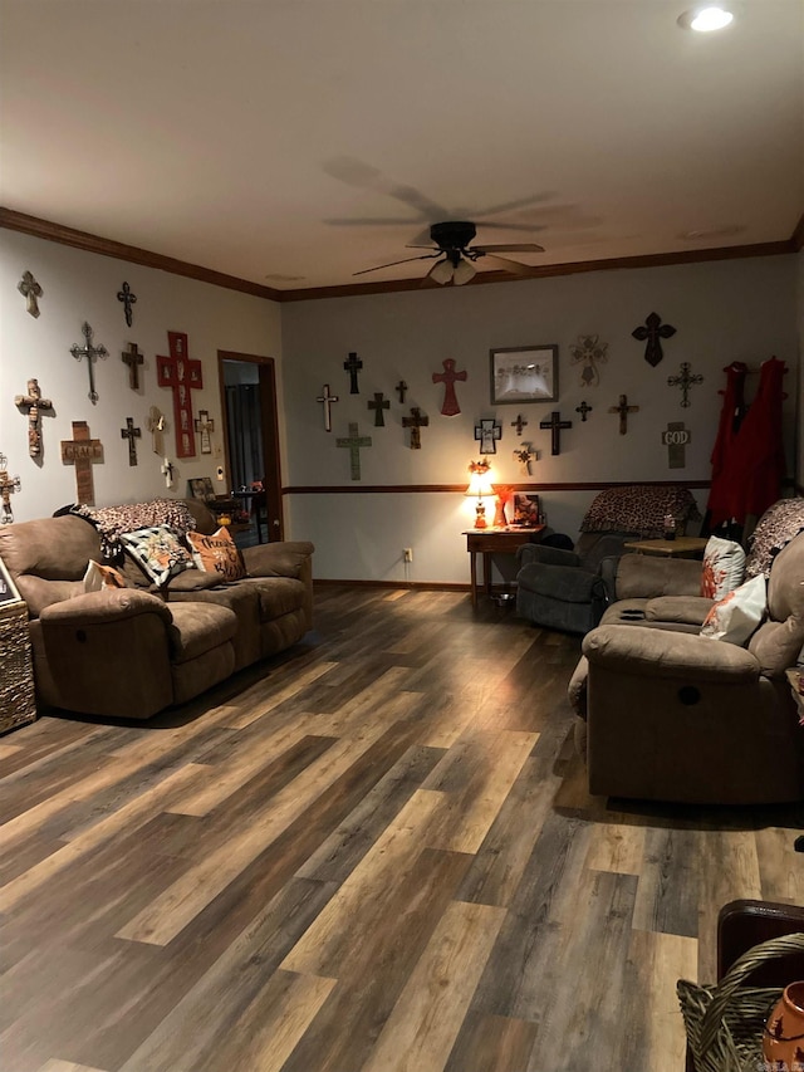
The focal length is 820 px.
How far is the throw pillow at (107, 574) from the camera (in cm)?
424.2
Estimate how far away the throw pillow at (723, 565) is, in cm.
385.7
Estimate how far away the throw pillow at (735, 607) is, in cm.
301.0
